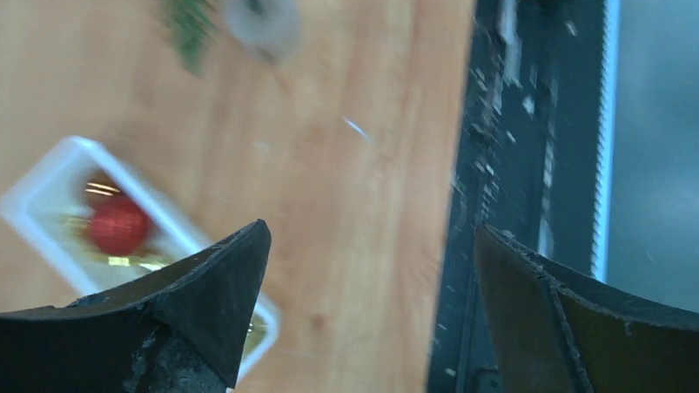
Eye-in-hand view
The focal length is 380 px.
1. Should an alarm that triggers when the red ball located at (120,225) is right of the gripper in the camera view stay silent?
yes
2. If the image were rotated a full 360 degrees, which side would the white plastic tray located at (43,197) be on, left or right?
left
